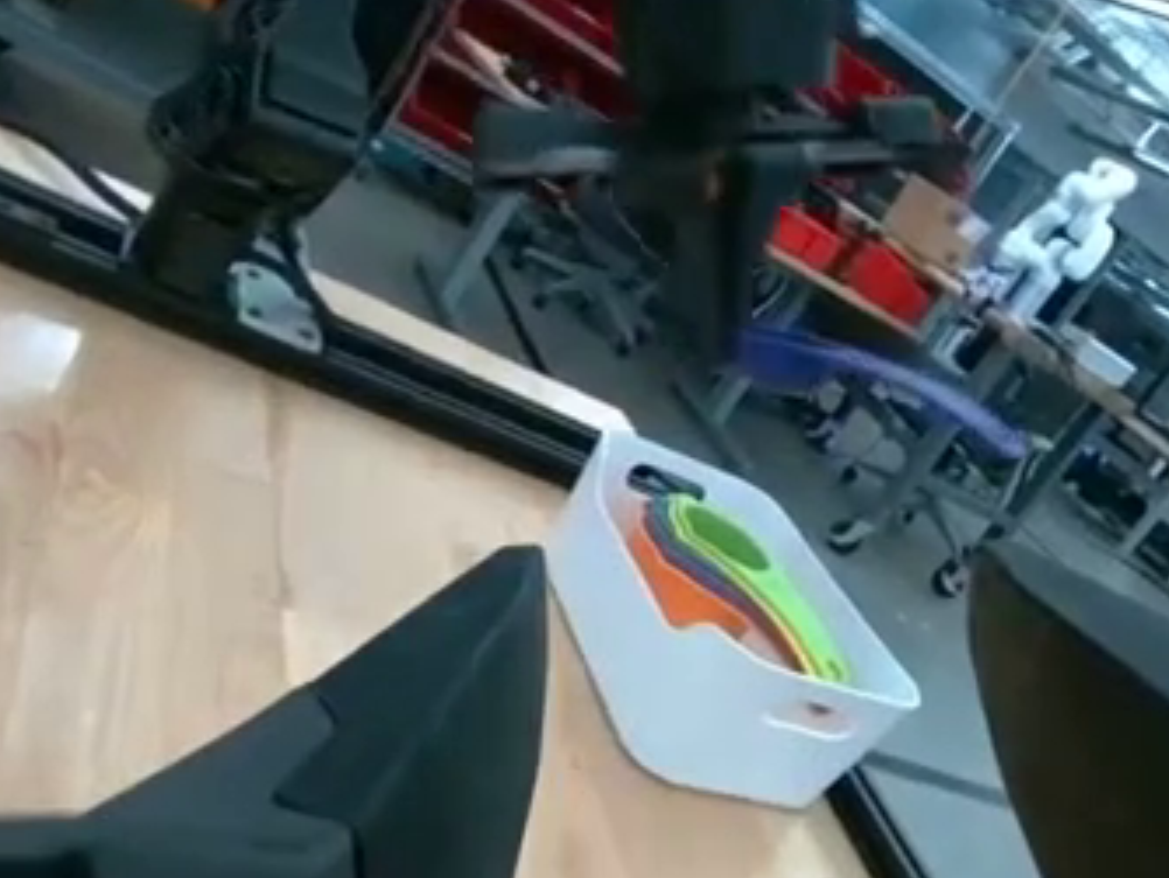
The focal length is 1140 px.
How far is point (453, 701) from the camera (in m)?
0.073
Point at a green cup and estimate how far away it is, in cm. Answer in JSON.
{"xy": [747, 547], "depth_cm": 60.2}
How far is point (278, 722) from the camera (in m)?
0.070
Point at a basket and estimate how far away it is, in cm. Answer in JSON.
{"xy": [694, 711], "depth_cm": 49.5}
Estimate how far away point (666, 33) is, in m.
0.395
